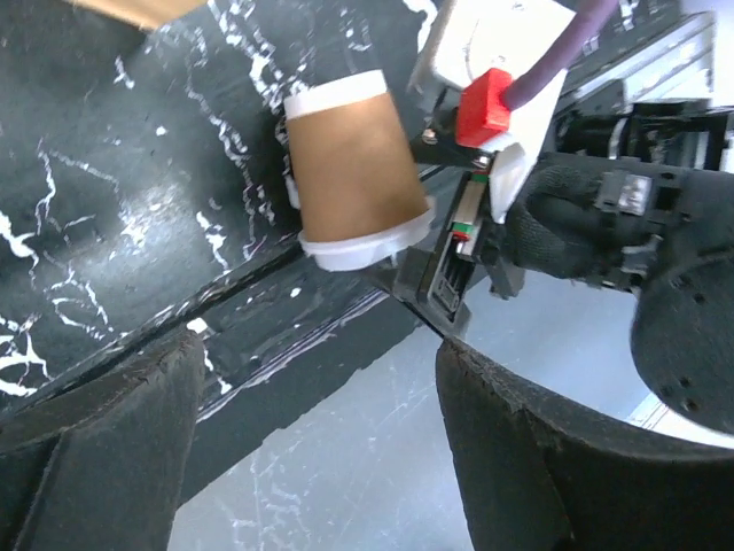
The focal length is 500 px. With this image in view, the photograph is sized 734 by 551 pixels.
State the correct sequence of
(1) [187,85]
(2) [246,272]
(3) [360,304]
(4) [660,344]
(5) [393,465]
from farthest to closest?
(5) [393,465] > (3) [360,304] > (2) [246,272] > (1) [187,85] > (4) [660,344]

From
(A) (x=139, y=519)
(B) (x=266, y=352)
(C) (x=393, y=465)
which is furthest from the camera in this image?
(C) (x=393, y=465)

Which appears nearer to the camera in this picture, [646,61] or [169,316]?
[169,316]

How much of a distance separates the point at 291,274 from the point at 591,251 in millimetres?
204

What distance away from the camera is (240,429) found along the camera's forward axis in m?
0.357

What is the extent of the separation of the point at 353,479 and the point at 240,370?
0.555ft

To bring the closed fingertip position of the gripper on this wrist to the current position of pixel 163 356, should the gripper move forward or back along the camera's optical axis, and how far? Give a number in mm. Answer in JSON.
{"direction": "back", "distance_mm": 36}

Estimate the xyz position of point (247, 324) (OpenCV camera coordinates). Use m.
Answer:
(-0.085, 0.034, 0.344)

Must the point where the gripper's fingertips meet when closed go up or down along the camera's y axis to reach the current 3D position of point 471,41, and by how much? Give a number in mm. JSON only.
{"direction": "up", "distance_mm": 93}

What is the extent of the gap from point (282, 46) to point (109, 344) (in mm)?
214

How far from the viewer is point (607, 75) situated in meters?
0.527

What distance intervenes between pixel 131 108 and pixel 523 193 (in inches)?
8.31

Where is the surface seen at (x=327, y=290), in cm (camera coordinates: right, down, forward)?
(-3.1, 1.2, 37.8)

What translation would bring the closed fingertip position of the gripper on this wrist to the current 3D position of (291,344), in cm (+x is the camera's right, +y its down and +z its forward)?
(-4.2, 3.3, 22.1)

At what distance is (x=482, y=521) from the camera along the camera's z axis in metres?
0.107

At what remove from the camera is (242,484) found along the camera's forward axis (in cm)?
37.0

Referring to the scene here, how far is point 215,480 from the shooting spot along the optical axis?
353 mm

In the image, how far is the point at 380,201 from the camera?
0.285m

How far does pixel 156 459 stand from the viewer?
103 mm

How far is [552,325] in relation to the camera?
1.881 ft

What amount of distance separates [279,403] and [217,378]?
0.056 meters

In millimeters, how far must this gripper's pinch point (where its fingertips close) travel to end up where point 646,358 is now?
102

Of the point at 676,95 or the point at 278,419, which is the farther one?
the point at 676,95

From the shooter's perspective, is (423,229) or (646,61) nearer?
(423,229)

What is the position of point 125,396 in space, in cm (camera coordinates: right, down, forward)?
(-4.5, 2.3, 8.8)

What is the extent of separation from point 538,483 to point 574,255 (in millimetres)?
160

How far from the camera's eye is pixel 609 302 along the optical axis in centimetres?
64.0
